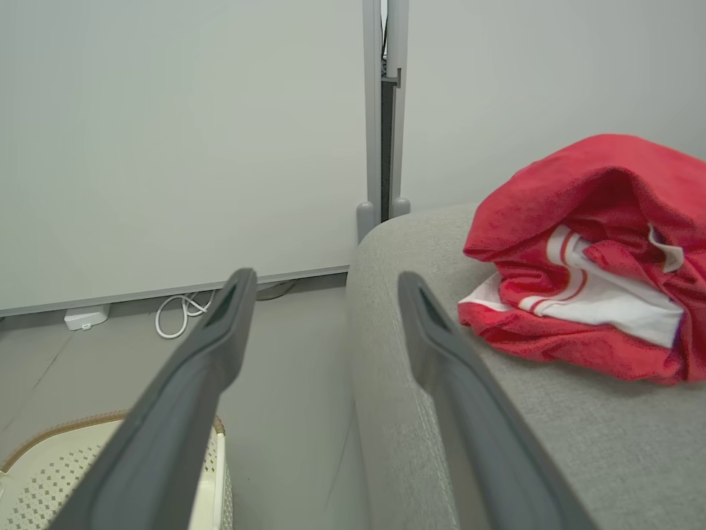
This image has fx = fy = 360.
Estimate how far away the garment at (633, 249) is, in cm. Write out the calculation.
Actual span ≈ 14.7 cm
Edges: (607, 373), (656, 144)
Apparent span = √((656 - 607)² + (373 - 144)²) = 234 px
Distance = focal length · actual span / apparent span = 360 · 14.7 / 234 = 22.6 cm
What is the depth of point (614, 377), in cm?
21.6
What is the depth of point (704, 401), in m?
0.209
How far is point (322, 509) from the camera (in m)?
0.507
